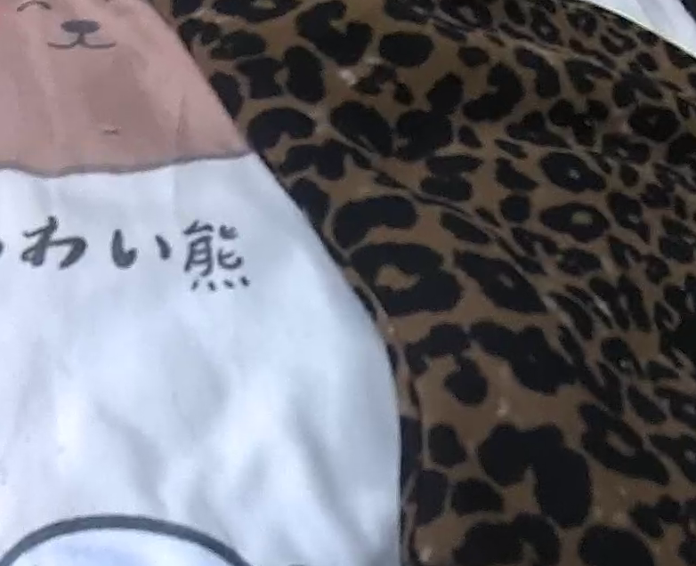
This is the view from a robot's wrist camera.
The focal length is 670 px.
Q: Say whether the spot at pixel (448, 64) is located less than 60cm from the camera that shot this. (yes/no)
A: yes
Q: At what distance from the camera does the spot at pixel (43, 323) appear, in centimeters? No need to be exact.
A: approx. 16cm
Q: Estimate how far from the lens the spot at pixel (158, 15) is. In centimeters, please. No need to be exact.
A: approx. 24cm
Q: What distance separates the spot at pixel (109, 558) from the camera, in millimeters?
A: approx. 132mm
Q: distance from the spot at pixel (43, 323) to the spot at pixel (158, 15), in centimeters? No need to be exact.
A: approx. 14cm
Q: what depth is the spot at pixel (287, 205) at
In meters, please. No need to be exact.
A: approx. 0.20m
